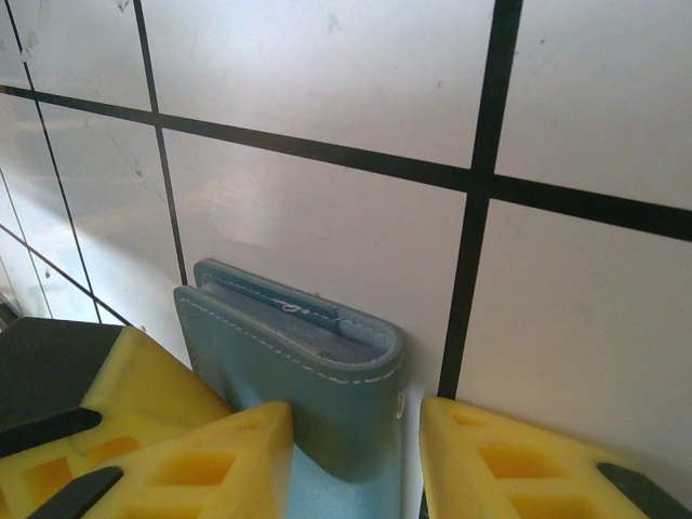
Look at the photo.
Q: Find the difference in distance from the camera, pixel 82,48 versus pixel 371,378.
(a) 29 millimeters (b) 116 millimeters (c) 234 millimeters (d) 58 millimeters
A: (d) 58 millimeters
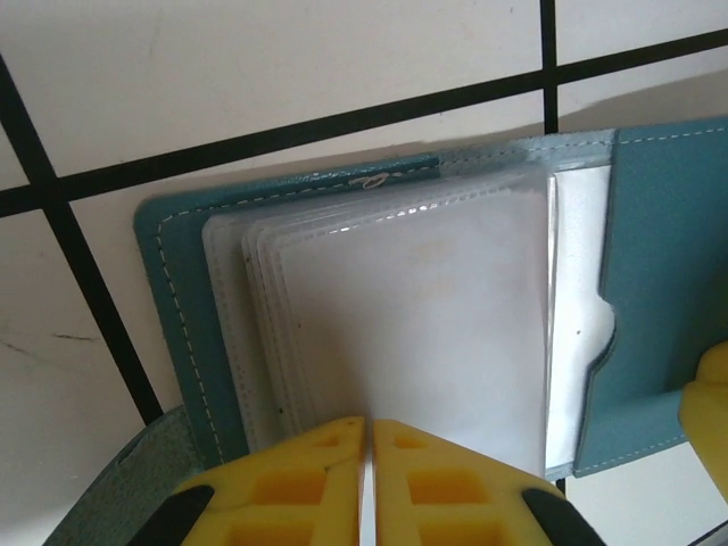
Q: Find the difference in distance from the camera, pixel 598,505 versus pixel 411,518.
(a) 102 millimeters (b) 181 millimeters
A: (a) 102 millimeters
